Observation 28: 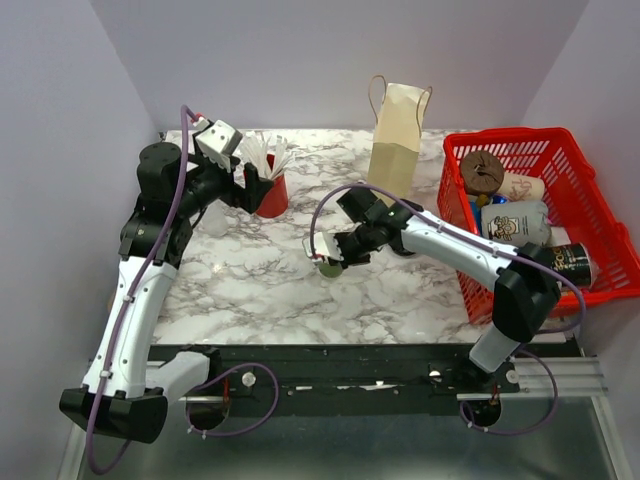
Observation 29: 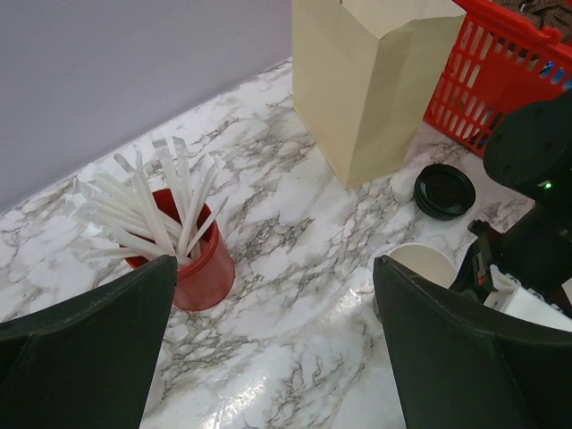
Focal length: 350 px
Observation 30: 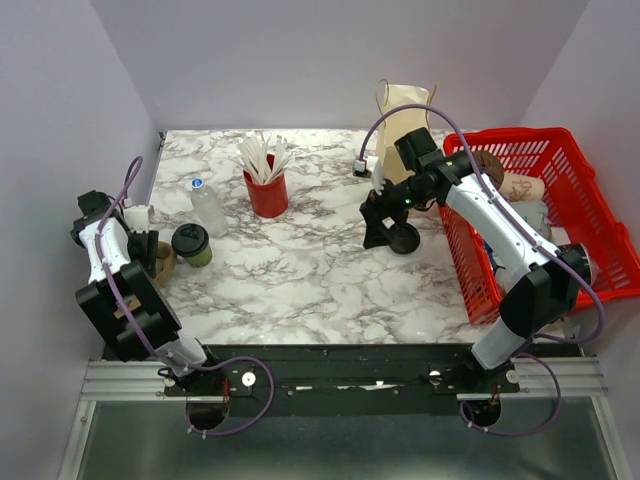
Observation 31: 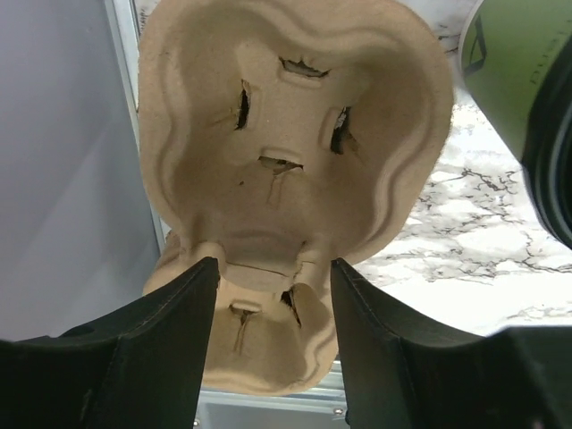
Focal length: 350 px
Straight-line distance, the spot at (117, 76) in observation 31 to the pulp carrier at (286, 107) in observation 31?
125 millimetres
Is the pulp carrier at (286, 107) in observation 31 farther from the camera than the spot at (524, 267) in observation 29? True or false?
False
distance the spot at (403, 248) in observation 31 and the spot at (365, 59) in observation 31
147 millimetres
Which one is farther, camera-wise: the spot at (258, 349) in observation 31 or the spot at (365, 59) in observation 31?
The spot at (258, 349) in observation 31
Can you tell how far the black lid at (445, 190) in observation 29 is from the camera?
564 millimetres
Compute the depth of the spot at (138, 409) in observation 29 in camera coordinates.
112 millimetres
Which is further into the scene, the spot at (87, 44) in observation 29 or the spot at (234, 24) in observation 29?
The spot at (234, 24) in observation 29
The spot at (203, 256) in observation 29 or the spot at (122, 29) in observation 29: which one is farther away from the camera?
The spot at (122, 29) in observation 29
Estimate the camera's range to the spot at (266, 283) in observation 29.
509 millimetres
